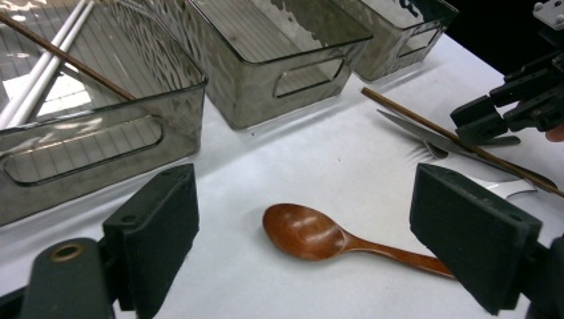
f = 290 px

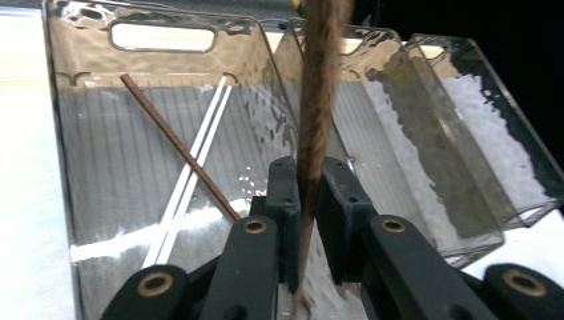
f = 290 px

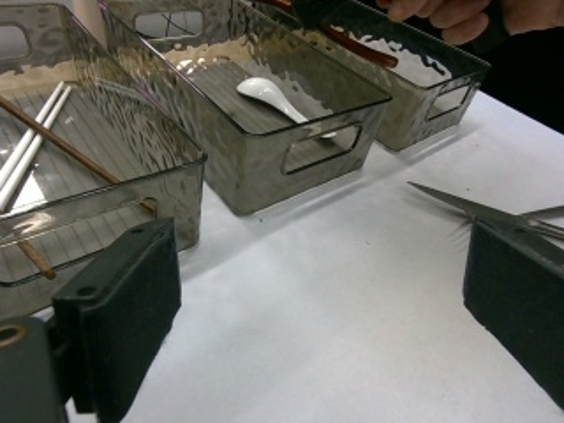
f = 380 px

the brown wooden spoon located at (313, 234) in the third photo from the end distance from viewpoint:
21 centimeters.
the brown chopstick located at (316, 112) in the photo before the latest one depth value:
8 centimeters.
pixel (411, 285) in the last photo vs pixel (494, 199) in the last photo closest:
Pixel (411, 285) in the last photo.
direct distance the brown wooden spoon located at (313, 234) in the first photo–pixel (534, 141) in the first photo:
38 centimeters.
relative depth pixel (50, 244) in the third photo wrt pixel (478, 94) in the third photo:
-31 centimeters.
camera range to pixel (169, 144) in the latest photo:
26 centimeters.
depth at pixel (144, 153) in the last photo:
30 centimeters.
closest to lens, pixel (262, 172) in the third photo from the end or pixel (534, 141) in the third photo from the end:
Pixel (262, 172) in the third photo from the end.
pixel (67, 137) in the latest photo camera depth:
33 centimeters.
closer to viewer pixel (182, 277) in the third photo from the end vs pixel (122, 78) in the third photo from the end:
Pixel (182, 277) in the third photo from the end.
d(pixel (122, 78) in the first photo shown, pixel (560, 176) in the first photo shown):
52 centimeters.
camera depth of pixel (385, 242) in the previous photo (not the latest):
6 centimeters.
